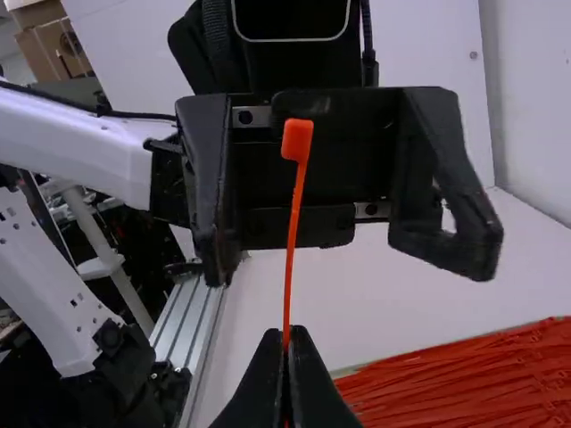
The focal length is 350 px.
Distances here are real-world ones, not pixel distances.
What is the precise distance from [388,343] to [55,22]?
271.3 centimetres

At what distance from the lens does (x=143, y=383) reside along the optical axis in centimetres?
40.1

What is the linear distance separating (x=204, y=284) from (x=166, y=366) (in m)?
0.234

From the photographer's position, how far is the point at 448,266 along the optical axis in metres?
0.103

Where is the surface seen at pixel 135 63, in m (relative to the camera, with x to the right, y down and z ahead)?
(-0.304, -0.310, 0.697)

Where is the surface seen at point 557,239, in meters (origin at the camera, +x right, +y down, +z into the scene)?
(0.464, 0.037, 0.594)

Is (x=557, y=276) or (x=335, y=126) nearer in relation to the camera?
(x=335, y=126)

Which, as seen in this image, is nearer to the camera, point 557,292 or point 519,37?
point 557,292

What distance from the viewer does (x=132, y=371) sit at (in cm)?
38.5

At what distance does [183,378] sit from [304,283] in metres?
0.289

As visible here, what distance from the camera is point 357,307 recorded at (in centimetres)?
59.1

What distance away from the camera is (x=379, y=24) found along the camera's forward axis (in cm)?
67.8

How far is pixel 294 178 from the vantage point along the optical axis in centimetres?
16.0

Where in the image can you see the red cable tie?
[289, 232]

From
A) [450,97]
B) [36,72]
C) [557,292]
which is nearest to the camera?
[450,97]

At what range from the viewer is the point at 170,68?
2.297ft

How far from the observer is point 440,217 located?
0.141 metres

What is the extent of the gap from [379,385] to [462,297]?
7.99 inches
